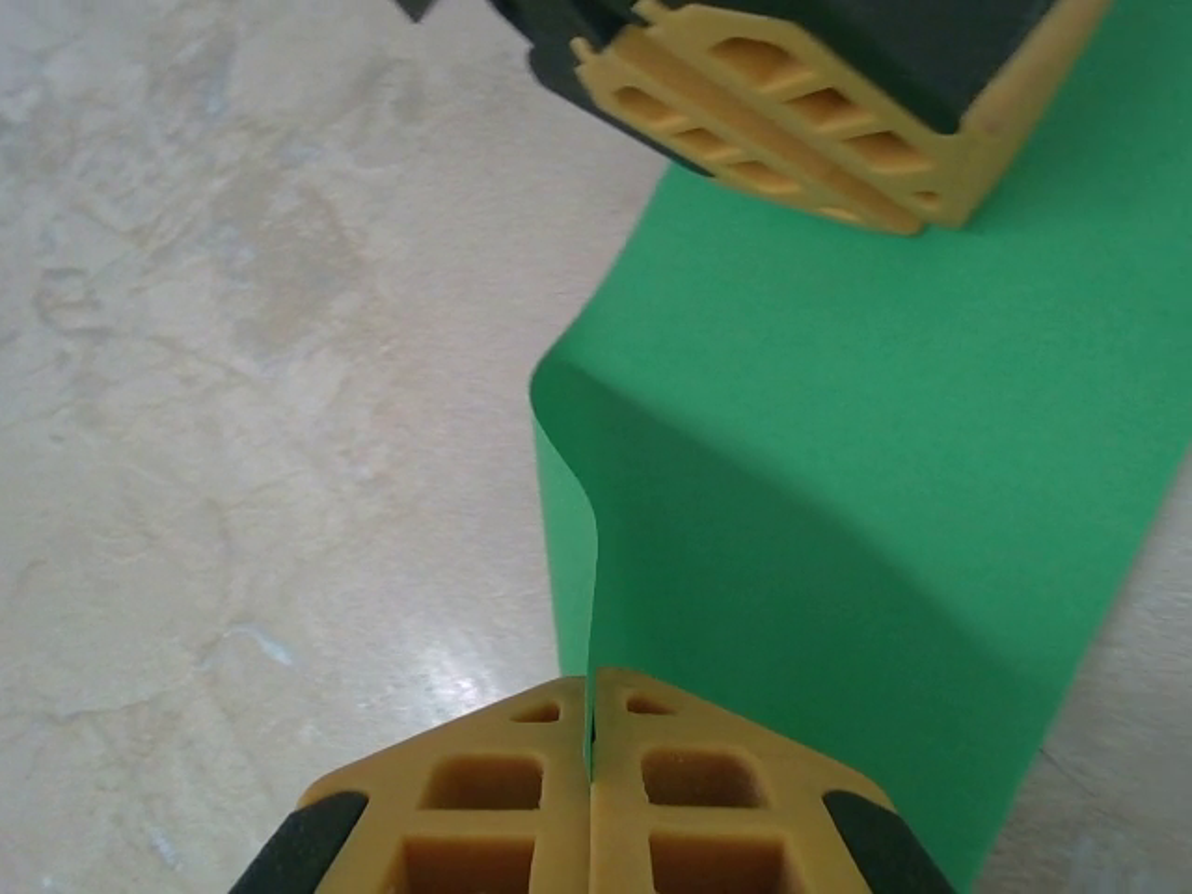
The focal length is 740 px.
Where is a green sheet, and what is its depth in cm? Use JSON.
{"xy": [870, 464], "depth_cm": 11.7}
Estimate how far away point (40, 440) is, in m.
0.215
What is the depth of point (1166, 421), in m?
0.102
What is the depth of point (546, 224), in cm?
15.9
